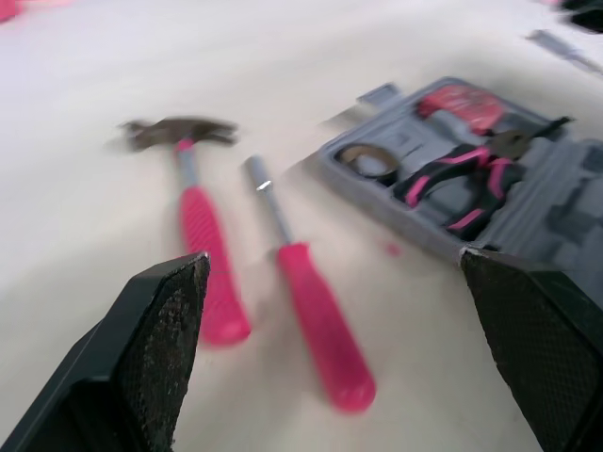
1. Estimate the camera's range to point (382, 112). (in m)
0.287
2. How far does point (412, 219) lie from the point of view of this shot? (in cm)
21.6
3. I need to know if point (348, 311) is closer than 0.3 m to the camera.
Yes.
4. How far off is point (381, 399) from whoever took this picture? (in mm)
153
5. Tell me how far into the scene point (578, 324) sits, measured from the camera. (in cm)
6.1
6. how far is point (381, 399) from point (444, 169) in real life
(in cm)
15.7
